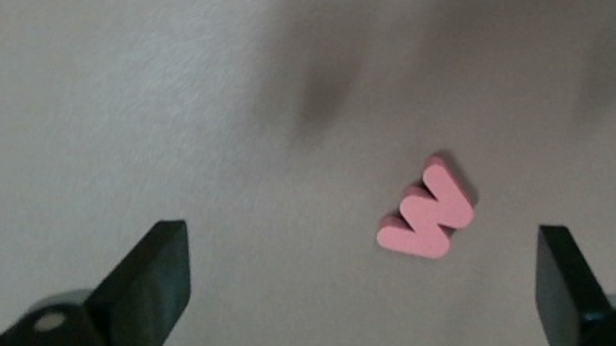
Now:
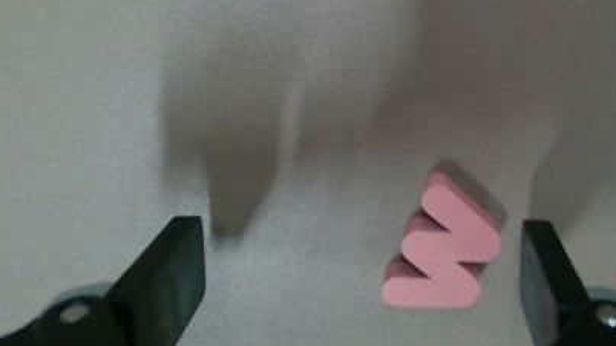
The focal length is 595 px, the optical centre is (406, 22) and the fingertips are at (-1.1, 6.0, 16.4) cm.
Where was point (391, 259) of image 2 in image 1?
[388, 213]
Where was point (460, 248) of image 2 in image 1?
[442, 214]
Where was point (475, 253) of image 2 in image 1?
[453, 219]
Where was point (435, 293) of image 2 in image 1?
[416, 243]
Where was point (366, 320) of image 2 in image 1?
[359, 254]
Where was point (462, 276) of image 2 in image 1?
[438, 234]
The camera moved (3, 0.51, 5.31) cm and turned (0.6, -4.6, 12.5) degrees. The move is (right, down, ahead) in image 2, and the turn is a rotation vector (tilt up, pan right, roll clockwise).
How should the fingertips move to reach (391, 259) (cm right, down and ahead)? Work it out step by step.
In image 1: (388, 213)
Lens distortion: small
Corrected for the turn = (388, 213) rotated by (-0.6, 4.6, -12.5) degrees = (478, 215)
Parallax in x = 478 - 391 = 87 px
Pixels from centre = 478 - 406 = 72 px
Depth = (focal length * move right - pixels from centre * move ahead) / parallax = (595 * 3 - 72 * 5.31) / 87 = (1785 - 382.32) / 87 = 1402.68 / 87 = 16.1 cm
Right of the camera = (x - centre x) * depth / focal length = (391 - 406) * 16.1 / 595 = -0.4 cm
Down from the camera = (y - centre y) * depth / focal length = (259 - 22) * 16.1 / 595 = 6.4 cm
Offset = (right, down, depth) - fingertips = (-0.4, 6.4, 16.1) - (-1.1, 6.0, 16.4) = (0.7, 0.4, -0.3) cm
Between the fingers? yes
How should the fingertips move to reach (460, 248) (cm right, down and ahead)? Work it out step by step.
In image 1: (442, 214)
Lens distortion: small
Corrected for the turn = (442, 214) rotated by (-0.6, 4.6, -12.5) degrees = (532, 205)
Parallax in x = 532 - 460 = 72 px
Pixels from centre = 532 - 406 = 126 px
Depth = (focal length * move right - pixels from centre * move ahead) / parallax = (595 * 3 - 126 * 5.31) / 72 = (1785 - 669.06) / 72 = 1115.94 / 72 = 15.5 cm
Right of the camera = (x - centre x) * depth / focal length = (460 - 406) * 15.5 / 595 = 1.4 cm
Down from the camera = (y - centre y) * depth / focal length = (248 - 22) * 15.5 / 595 = 5.9 cm
Offset = (right, down, depth) - fingertips = (1.4, 5.9, 15.5) - (-1.1, 6.0, 16.4) = (2.5, -0.1, -0.9) cm
Between the fingers? maybe
